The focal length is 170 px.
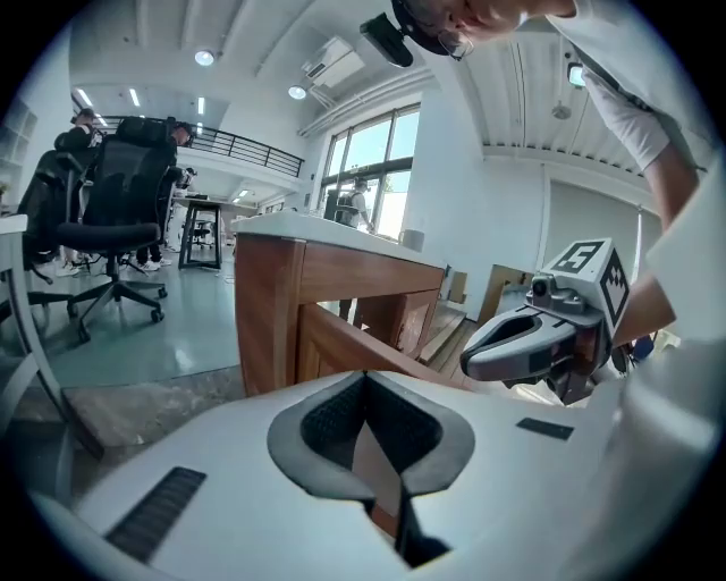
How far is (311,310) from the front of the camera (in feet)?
0.703

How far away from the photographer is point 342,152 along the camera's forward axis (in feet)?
15.874

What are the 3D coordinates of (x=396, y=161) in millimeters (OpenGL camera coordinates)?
(809, 2992, -3547)

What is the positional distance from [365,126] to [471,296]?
5538 mm

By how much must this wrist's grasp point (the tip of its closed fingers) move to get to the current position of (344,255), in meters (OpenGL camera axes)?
(-0.034, 0.098, -0.135)

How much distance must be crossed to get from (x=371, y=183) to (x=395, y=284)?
14.974ft

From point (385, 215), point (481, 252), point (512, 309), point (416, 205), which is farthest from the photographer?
point (385, 215)

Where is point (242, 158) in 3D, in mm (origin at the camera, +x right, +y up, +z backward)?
(-4026, 4309, -4253)

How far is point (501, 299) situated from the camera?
1852mm

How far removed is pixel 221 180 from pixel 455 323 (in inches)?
322.11

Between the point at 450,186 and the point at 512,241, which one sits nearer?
the point at 512,241

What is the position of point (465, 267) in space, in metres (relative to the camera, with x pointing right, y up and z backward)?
(1.701, 0.323, -2.588)

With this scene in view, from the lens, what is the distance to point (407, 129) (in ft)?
10.819

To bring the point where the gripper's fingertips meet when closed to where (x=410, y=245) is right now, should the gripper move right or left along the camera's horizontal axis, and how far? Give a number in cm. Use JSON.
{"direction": "right", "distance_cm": 17.6}

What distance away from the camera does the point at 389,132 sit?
356.5 cm

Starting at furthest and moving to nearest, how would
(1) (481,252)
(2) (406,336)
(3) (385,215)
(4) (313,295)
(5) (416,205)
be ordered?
1. (3) (385,215)
2. (5) (416,205)
3. (1) (481,252)
4. (2) (406,336)
5. (4) (313,295)

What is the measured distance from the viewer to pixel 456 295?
105.04 inches

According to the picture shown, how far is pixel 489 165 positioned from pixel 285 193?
273.68 inches

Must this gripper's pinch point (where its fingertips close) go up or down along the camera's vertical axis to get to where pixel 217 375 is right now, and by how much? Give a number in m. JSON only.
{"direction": "down", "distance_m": 0.273}

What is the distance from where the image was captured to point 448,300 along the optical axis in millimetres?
2735

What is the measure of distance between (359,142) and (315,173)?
70.22 inches

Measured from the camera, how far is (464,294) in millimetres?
2621

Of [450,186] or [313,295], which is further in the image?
[450,186]

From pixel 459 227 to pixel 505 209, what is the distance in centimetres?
80.2

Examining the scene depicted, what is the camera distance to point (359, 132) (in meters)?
4.328

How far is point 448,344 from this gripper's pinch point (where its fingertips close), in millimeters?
1732

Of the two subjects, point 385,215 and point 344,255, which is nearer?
point 344,255
